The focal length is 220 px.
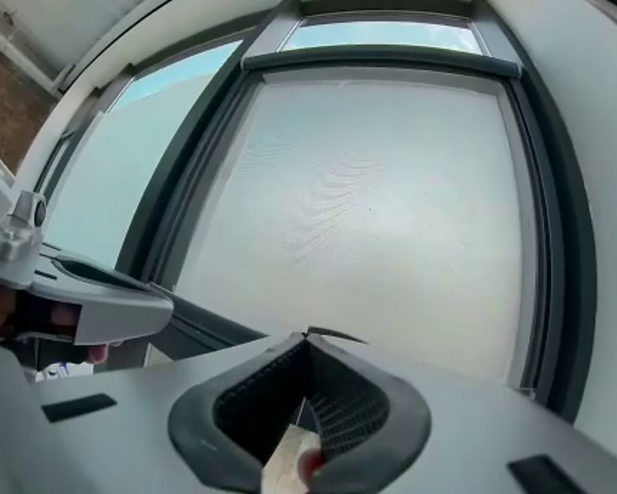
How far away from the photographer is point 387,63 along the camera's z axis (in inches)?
17.51

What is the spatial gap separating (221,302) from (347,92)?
2.179 feet

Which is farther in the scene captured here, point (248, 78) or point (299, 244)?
point (248, 78)

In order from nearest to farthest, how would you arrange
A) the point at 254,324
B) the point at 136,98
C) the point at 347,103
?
the point at 254,324
the point at 347,103
the point at 136,98

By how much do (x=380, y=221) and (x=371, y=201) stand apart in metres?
0.049

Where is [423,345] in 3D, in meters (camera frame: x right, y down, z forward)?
(0.202, 0.178, 0.346)

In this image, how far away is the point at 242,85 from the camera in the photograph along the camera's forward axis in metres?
0.560

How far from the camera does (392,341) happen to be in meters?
0.361

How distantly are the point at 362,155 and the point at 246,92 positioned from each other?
44.5cm

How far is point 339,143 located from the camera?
1.629 feet

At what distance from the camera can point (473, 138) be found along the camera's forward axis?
0.416 meters

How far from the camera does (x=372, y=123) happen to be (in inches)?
19.32

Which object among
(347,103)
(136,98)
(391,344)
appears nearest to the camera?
(391,344)

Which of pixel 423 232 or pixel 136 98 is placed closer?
pixel 423 232

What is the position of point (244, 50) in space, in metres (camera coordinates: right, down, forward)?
(-0.227, -0.686, 0.568)

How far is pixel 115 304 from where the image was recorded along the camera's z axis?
8.6 cm

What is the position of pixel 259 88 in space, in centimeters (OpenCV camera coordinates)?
(-16.7, -54.3, 61.8)

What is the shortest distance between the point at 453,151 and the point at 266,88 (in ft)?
2.047

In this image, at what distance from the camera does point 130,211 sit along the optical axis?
0.622 metres

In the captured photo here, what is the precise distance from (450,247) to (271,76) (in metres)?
0.723

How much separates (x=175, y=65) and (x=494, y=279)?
1.878 metres

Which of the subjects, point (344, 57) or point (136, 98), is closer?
point (344, 57)

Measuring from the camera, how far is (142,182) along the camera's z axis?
643mm
